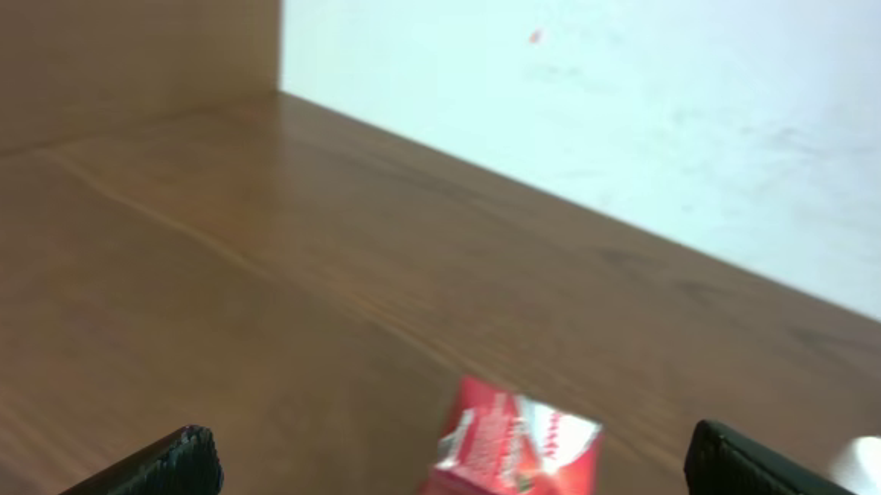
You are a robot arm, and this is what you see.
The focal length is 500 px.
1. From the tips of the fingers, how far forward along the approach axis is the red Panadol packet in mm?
110 mm
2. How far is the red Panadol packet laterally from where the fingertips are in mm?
Right 37 mm
